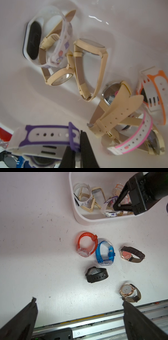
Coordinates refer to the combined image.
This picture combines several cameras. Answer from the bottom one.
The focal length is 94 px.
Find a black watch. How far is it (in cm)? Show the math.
Pixel: (96, 273)
Opposite edges: (86, 277), (106, 270)
Span in the image = √((106 − 86)² + (277 − 270)²) = 21 px
Physical span ≈ 6.0 cm
Depth = focal length × physical span ÷ span in the image = 94 × 6.0 ÷ 21 = 26.9 cm
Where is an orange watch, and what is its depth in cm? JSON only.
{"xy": [87, 245], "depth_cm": 31.4}
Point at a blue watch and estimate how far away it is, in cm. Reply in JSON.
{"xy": [104, 251], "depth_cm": 32.6}
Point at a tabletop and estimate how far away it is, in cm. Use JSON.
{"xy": [2, 245], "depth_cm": 26.2}
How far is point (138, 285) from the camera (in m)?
0.344
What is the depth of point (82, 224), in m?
0.307
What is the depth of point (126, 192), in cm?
21.9
